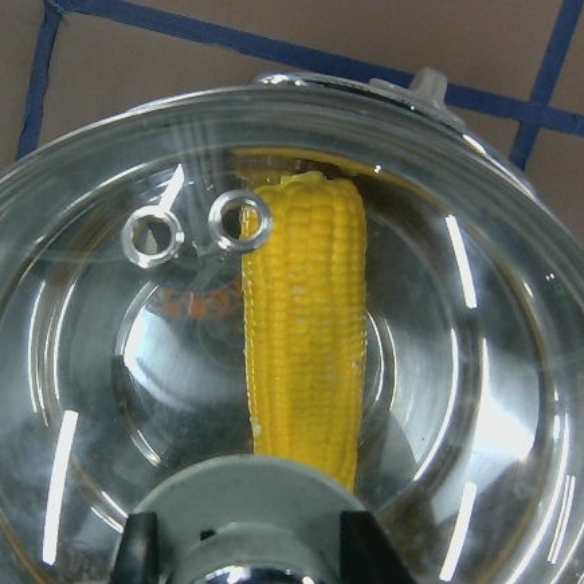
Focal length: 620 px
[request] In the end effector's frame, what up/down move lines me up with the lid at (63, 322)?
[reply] Up by 4.8 centimetres.
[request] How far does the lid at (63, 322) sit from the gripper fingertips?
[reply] Approximately 14.2 centimetres.
